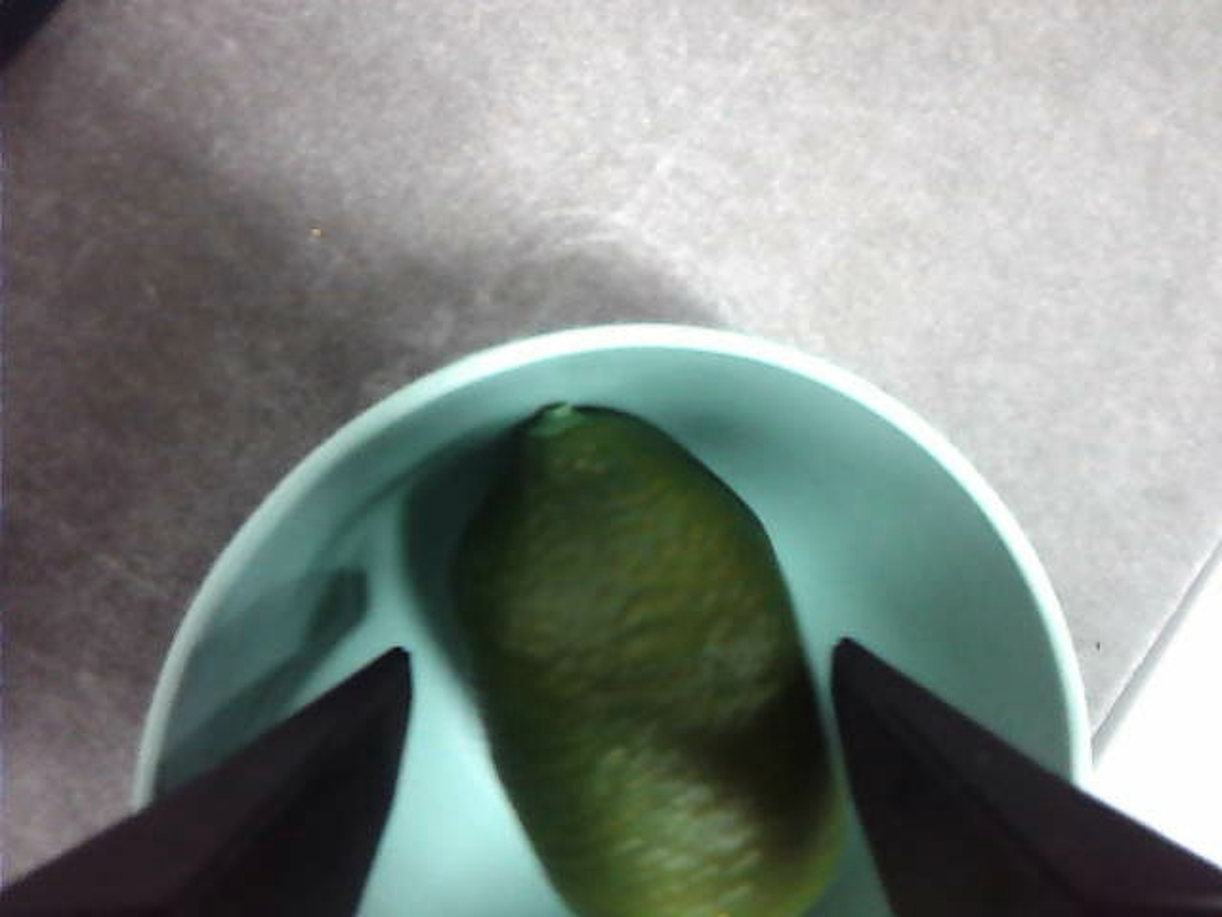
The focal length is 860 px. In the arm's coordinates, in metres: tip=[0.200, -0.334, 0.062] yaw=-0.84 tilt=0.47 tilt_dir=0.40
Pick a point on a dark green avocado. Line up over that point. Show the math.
Dark green avocado: at (640, 648)
Going straight down, the gripper lands at: (632, 668)
Offset right in the picture ≈ -0.001 m
Offset up in the picture ≈ 0.005 m
Picture right, in the arm's axes = (cos(yaw), sin(yaw)) = (cos(-0.84), sin(-0.84)) = (0.667, -0.745)
Picture up, in the arm's axes = (-sin(yaw), cos(yaw)) = (0.745, 0.667)
Move = offset right * picture right + offset up * picture up = -0.001 * (0.667, -0.745) + 0.005 * (0.745, 0.667) = (0.003, 0.004) m
Goal = tip + move = (0.200, -0.334) + (0.003, 0.004) = (0.203, -0.330) m
Length of the move = sqrt(0.003^2 + 0.004^2) = 0.005 m
Lined up already (within 0.02 m)? 0.005 < 0.02, so yes
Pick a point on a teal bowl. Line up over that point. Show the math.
Teal bowl: at (927, 516)
Going straight down, the gripper lands at: (632, 668)
Offset right in the picture ≈ 0.043 m
Offset up in the picture ≈ 0.022 m
Picture right, in the arm's axes = (cos(yaw), sin(yaw)) = (cos(-0.84), sin(-0.84)) = (0.667, -0.745)
Picture up, in the arm's axes = (-sin(yaw), cos(yaw)) = (0.745, 0.667)
Move = offset right * picture right + offset up * picture up = 0.043 * (0.667, -0.745) + 0.022 * (0.745, 0.667) = (0.045, -0.017) m
Goal = tip + move = (0.200, -0.334) + (0.045, -0.017) = (0.245, -0.351) m
Length of the move = sqrt(0.045^2 + (-0.017)^2) = 0.048 m
Lined up already (within 0.02 m)? 0.048 >= 0.02, so no
